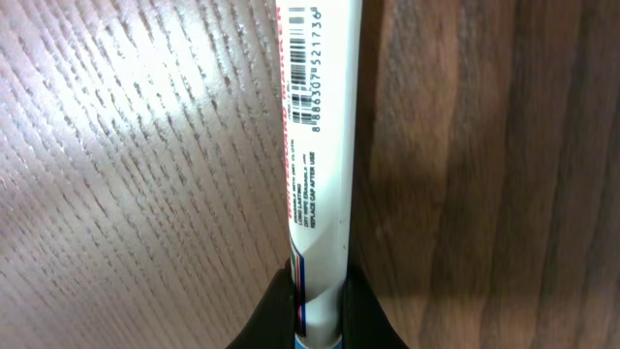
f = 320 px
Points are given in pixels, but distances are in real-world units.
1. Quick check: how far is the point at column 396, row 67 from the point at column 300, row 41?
About 2.4 centimetres.
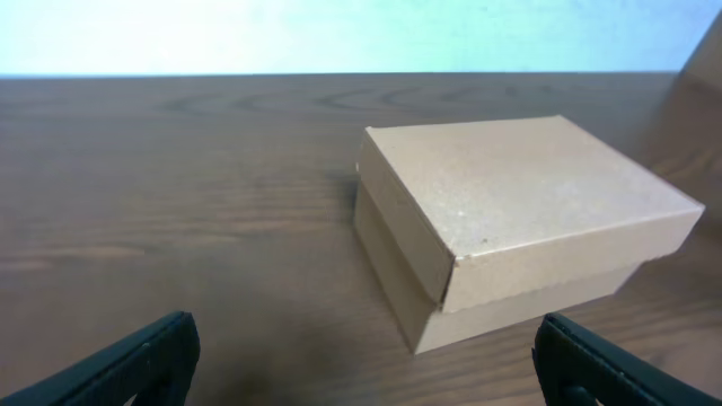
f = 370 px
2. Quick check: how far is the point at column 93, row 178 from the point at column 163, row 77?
About 24.1 centimetres.
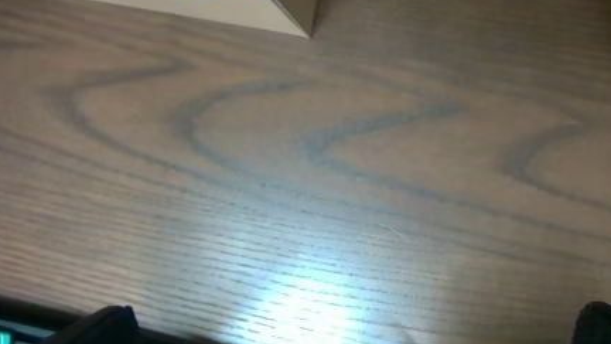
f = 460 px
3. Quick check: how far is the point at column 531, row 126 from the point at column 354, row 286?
About 16.5 centimetres.
